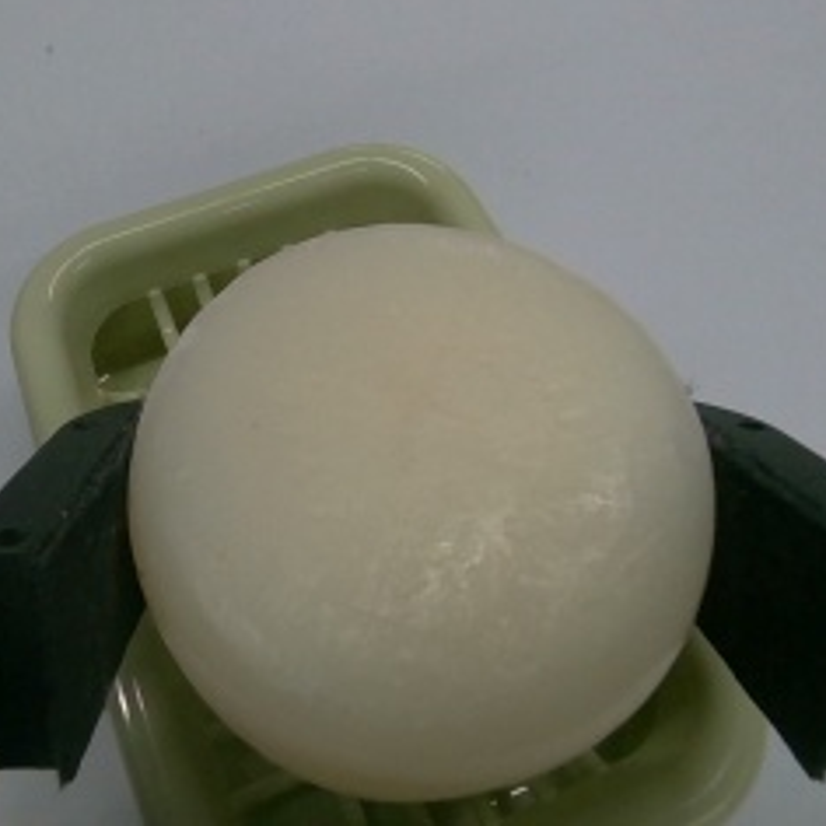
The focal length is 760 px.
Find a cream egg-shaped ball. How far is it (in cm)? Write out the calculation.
Location: (421, 467)
Endpoints: (131, 512), (712, 512)
Size in pixels = 712 − 131 = 581 px
Physical size ≈ 5.9 cm
Depth = focal length × physical size / size in pixels = 760 × 5.9 / 581 = 7.7 cm
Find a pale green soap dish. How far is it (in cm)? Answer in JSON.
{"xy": [117, 292], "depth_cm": 13.7}
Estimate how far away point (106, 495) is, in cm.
7.9
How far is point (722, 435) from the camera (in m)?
0.086
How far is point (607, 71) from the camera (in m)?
0.192
